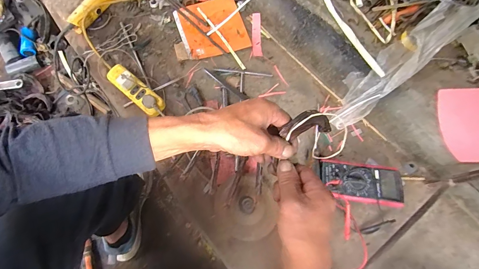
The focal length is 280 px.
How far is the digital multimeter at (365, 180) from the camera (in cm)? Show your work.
Edges: (319, 176), (403, 189)
True span: about 20.6 cm
Span in pixels = sqrt((403 - 319)^2 + (189 - 176)^2) = 85 px
Distance = focal length * true span / span in pixels = 280 * 20.6 / 85 = 67.9 cm
